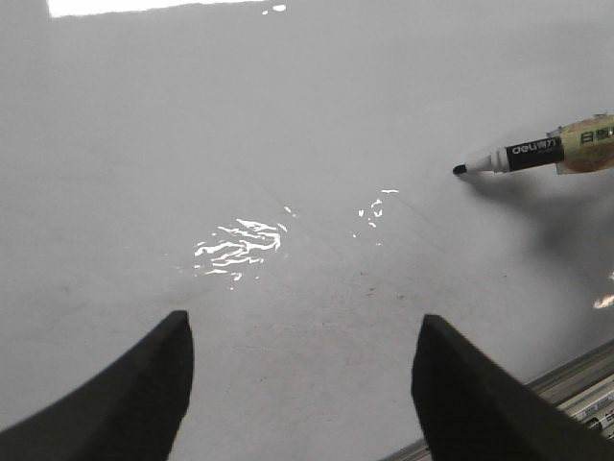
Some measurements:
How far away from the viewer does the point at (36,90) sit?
197 mm.
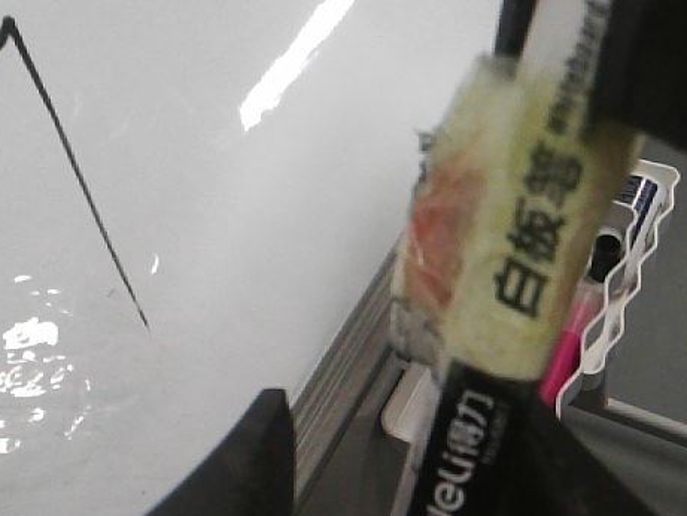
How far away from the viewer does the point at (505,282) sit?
101 mm.
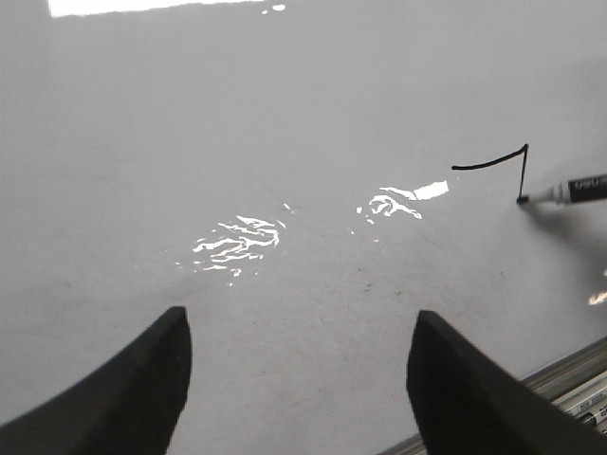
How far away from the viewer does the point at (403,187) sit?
269 mm.
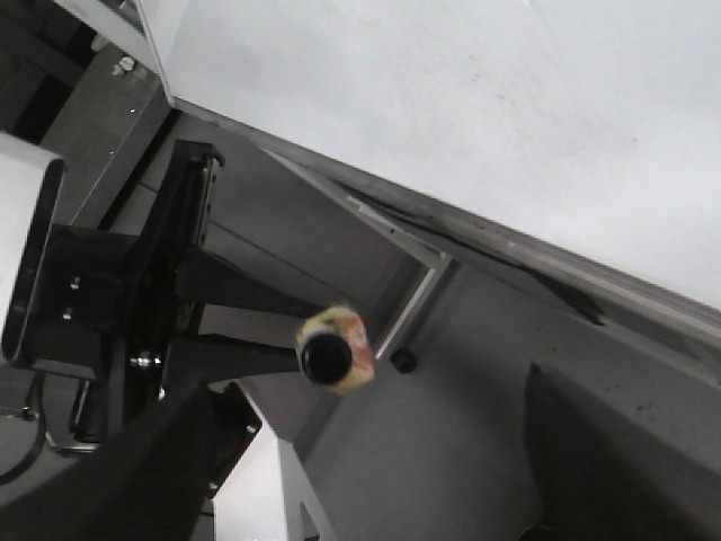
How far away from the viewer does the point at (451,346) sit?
1380 mm.
